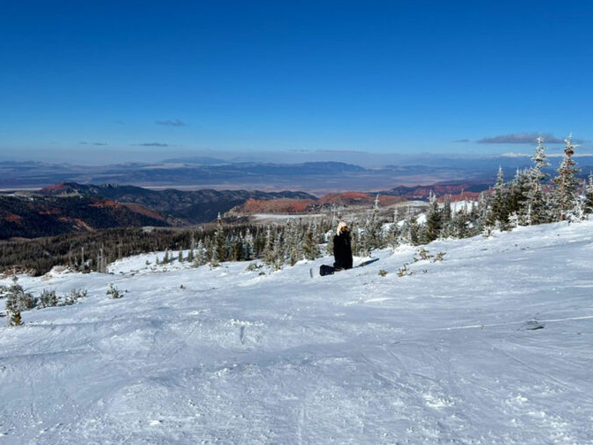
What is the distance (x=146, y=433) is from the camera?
14.2 feet

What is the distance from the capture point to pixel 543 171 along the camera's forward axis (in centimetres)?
4068

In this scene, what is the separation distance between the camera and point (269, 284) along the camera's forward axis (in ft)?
62.5

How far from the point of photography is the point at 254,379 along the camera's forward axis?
5.77 metres

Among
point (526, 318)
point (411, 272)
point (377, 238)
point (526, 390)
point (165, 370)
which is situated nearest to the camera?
point (526, 390)

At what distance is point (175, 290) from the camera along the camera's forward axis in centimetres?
2365

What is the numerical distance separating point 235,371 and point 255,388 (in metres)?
0.83

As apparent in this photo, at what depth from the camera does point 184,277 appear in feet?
145

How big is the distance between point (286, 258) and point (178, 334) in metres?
49.5

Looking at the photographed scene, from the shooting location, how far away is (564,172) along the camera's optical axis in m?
38.1

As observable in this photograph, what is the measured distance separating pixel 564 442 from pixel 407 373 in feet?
7.28

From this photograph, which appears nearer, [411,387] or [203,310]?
[411,387]

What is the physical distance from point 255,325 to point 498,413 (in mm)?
5839

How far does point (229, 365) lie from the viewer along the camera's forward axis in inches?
259

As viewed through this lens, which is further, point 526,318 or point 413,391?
point 526,318

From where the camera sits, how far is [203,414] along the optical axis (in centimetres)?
476

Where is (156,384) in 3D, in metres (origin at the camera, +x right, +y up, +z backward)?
(-1.94, -2.25, -5.67)

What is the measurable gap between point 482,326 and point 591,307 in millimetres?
2258

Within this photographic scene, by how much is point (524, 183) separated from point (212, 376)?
151ft

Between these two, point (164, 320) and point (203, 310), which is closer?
point (164, 320)

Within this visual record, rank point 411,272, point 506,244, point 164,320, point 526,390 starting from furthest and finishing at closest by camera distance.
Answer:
point 506,244 → point 411,272 → point 164,320 → point 526,390

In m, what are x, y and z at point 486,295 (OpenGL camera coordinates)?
(4.88, -1.90, -10.75)

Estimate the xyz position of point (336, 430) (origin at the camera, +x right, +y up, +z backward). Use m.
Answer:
(0.40, -2.13, -4.21)
